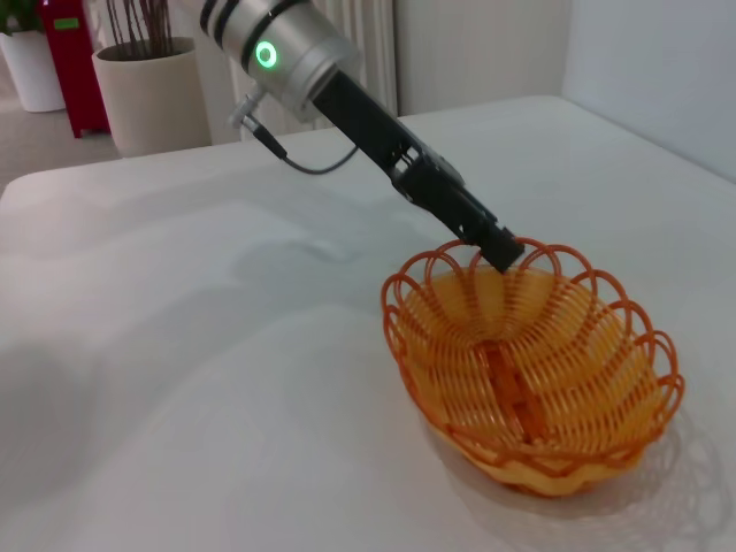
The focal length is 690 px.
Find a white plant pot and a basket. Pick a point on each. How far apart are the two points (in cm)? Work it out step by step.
White plant pot: pixel (27, 51), depth ≈ 247.7 cm
Basket: pixel (530, 373), depth ≈ 36.7 cm
Gap in the image plane ≈ 156.1 cm
Depth gap = 247.7 - 36.7 = 211.0 cm
Distance = √(gap in the image plane² + depth gap²) = √(156.1² + 211.0²) = 262.5 cm
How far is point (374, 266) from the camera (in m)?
0.490
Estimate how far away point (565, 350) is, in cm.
37.1
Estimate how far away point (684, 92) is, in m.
0.606
